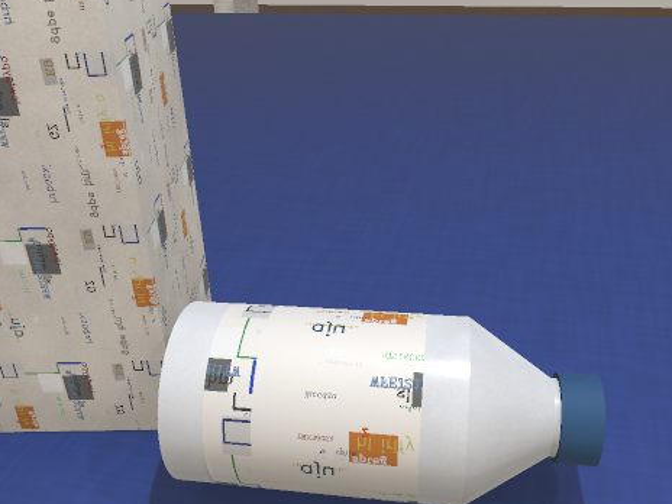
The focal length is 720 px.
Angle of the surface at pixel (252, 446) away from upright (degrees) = 9
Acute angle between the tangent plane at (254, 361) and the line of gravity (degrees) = 59
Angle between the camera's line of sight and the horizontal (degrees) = 28
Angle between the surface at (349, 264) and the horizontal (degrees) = 0
